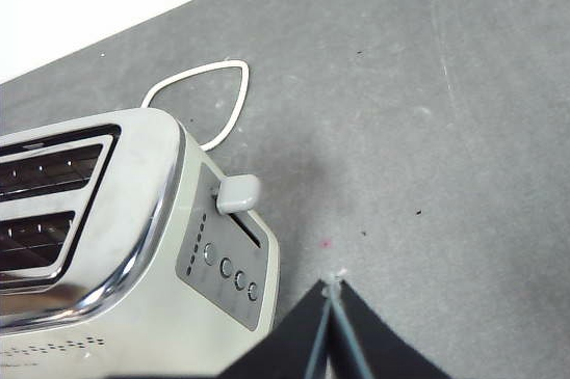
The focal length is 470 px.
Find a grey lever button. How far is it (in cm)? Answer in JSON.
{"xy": [237, 193], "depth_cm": 31.4}
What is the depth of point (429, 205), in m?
0.416
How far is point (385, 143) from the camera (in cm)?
47.0
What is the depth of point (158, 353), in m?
0.281
